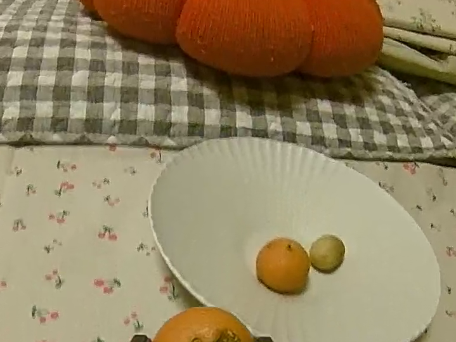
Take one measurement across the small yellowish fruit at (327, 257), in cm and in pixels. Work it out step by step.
Actual size ≈ 2.8 cm
Opposite edges: (327, 234), (327, 273)
Size in the image = 273 − 234 = 39 px
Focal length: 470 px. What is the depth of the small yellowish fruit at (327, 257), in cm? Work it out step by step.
Depth = focal length × actual size ÷ size in the image = 470 × 2.8 ÷ 39 = 33.7 cm
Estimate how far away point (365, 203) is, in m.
0.371
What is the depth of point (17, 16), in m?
0.465
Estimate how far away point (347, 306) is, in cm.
30.6
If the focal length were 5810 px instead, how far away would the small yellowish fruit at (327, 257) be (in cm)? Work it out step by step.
Depth = focal length × actual size ÷ size in the image = 5810 × 2.8 ÷ 39 = 417.1 cm
